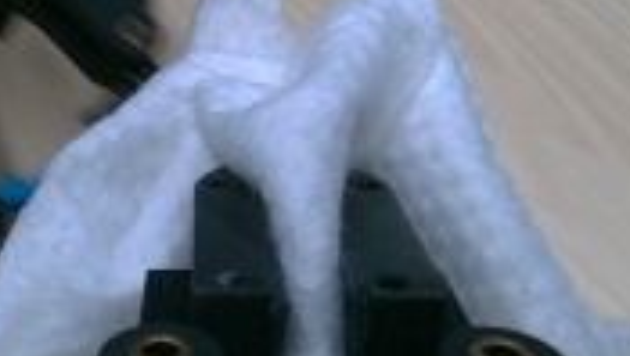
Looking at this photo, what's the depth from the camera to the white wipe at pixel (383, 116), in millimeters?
About 109mm
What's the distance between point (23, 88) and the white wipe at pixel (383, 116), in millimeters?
About 144mm
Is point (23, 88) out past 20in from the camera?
No
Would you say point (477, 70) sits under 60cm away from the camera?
Yes
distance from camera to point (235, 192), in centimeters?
About 8.9cm
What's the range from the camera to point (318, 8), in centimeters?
About 24.9cm
